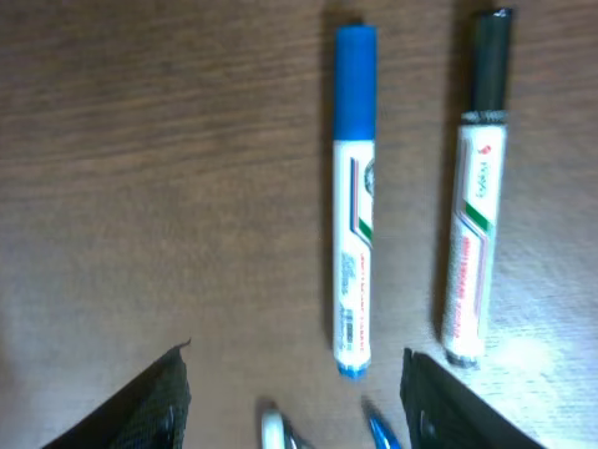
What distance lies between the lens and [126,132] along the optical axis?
6.49 inches

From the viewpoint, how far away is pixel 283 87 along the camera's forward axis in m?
0.157

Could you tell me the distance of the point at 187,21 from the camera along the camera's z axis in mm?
152

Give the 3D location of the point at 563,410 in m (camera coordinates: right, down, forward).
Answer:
(0.126, 0.089, 0.191)

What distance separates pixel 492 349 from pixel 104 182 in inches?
7.38

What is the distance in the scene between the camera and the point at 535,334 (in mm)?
180

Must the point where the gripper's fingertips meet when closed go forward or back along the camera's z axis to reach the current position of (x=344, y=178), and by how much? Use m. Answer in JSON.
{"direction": "forward", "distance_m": 0.056}

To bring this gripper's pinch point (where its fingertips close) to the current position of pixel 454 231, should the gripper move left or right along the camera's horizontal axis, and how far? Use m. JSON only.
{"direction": "right", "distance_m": 0.062}

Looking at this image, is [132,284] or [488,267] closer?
[488,267]

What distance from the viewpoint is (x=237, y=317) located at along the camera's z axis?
18.6 cm

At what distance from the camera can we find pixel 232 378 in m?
0.195

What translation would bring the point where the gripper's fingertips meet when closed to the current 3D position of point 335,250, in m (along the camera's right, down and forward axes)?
(0.015, -0.024, 0.065)

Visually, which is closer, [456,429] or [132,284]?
[456,429]

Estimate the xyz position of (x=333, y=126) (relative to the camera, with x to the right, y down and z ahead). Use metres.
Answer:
(0.013, -0.037, 0.152)

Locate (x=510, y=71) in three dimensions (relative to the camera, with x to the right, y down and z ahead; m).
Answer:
(0.080, -0.058, 0.151)

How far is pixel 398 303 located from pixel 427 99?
8.7 centimetres

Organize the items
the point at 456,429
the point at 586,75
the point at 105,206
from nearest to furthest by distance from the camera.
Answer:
1. the point at 456,429
2. the point at 586,75
3. the point at 105,206

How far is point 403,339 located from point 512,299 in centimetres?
5.1

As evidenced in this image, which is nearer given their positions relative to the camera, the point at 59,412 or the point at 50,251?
the point at 50,251

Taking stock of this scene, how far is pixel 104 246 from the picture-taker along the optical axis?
179 millimetres

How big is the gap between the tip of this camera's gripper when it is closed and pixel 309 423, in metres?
0.123

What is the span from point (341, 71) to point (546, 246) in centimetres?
11.2

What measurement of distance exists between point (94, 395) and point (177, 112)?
14.8 cm

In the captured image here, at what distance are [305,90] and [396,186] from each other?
0.053 metres

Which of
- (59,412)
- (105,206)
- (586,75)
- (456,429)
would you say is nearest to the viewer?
(456,429)

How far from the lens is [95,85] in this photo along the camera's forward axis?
0.526 ft

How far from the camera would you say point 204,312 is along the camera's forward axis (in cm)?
18.6
